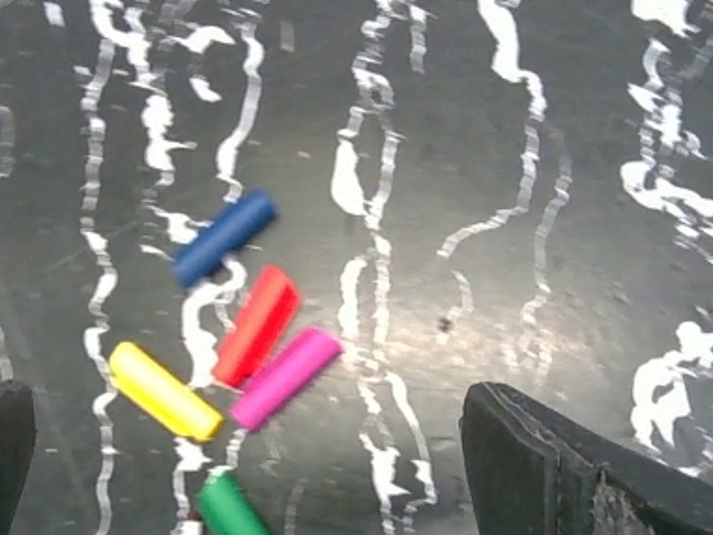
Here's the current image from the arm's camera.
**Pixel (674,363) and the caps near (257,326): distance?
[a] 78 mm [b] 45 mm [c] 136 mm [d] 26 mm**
c

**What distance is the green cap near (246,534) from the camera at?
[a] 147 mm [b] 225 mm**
b

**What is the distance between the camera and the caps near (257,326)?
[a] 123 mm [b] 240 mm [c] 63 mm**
b

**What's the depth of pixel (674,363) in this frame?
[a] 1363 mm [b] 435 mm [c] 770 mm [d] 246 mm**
d

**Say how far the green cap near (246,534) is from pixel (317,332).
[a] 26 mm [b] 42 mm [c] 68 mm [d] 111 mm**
c

